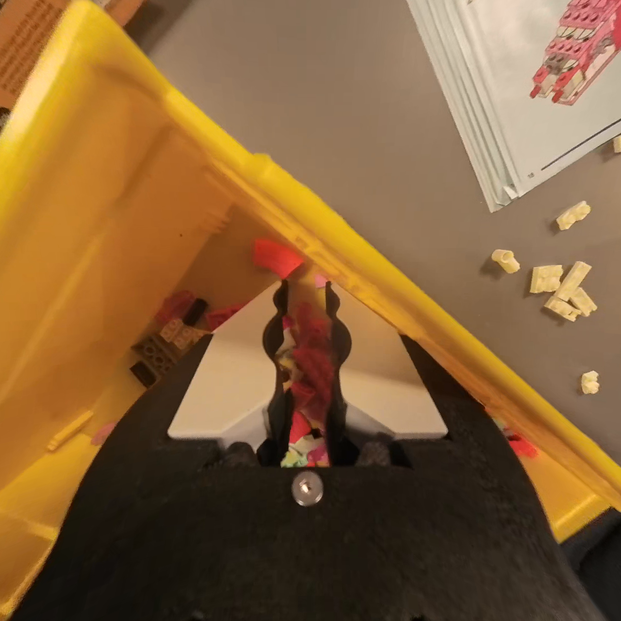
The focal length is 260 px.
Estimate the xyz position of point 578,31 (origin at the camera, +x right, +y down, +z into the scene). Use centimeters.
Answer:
(13.2, -13.8, 12.9)

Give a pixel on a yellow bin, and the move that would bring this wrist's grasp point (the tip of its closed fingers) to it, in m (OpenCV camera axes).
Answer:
[101,201], offset (-0.055, -0.013, -0.084)

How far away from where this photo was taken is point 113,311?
0.378 ft

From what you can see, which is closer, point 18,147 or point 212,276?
point 18,147

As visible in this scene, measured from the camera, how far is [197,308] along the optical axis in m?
0.150

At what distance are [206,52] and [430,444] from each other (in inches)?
7.18

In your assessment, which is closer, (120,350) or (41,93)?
(41,93)

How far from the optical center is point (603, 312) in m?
0.176

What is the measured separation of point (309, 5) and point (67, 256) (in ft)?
0.493

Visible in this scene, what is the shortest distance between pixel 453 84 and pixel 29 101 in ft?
0.557

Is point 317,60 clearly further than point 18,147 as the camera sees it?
Yes

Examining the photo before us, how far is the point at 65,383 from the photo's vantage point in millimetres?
122

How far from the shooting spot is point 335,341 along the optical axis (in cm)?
11.1

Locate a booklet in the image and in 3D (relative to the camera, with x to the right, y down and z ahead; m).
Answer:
(537, 84), at (0.118, -0.117, 0.135)

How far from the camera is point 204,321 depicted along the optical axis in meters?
0.158

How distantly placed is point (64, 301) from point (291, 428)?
5.40 inches

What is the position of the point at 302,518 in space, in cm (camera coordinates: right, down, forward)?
(-0.1, 3.7, 4.6)

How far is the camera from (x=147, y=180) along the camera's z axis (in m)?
0.076

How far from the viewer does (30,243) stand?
0.198ft
